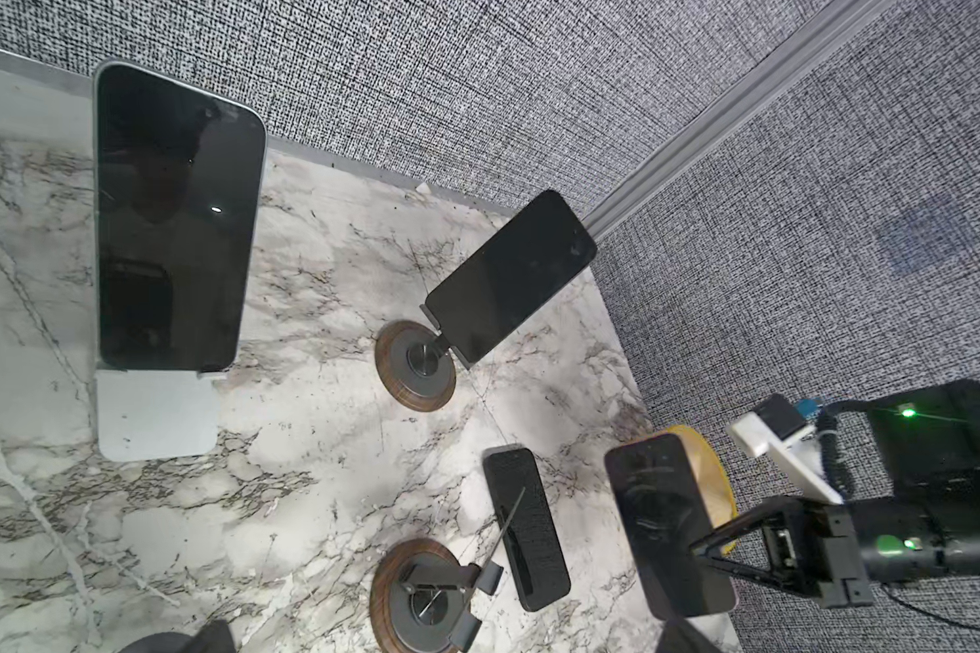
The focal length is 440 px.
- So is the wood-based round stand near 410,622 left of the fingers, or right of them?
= left
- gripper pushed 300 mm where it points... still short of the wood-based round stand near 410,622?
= Nope
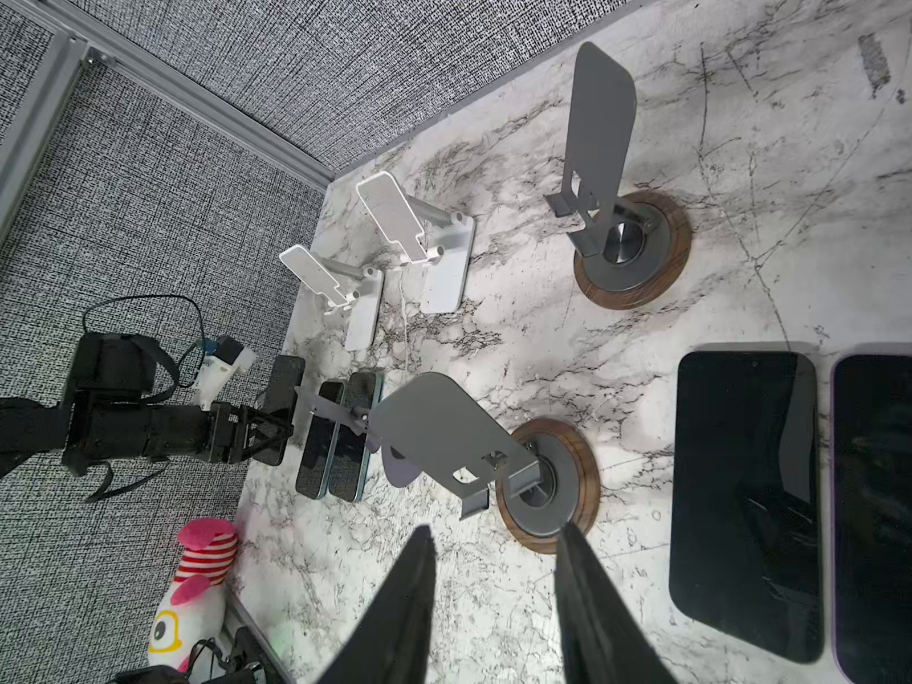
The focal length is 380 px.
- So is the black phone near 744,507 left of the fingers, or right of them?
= right
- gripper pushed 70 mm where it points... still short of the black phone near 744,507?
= Yep
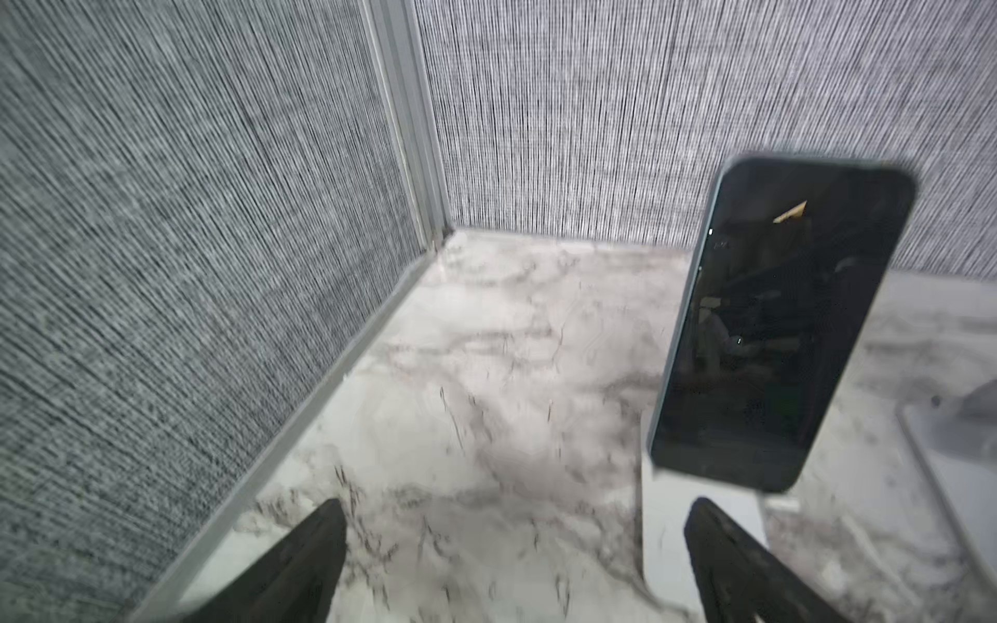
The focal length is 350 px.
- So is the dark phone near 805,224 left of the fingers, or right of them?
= right
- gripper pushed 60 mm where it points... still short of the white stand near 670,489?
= Yep
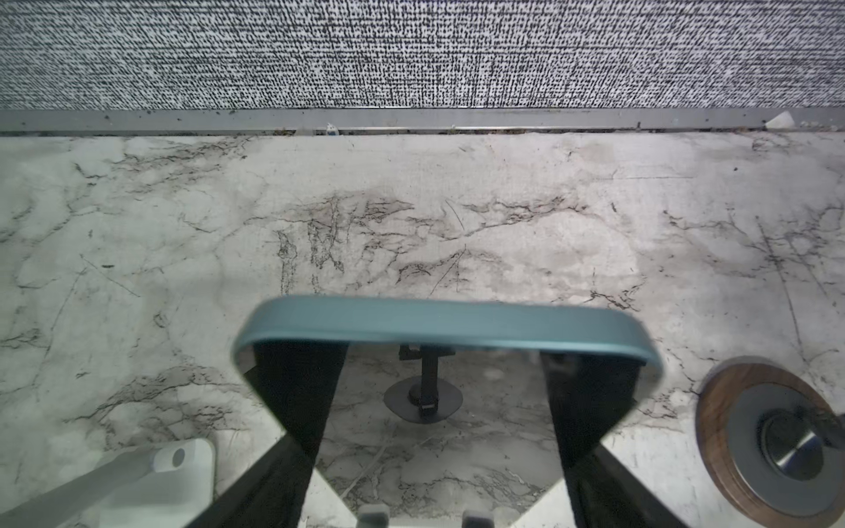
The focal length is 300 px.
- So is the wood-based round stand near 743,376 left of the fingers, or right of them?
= right
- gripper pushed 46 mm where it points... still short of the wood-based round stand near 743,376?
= Yep
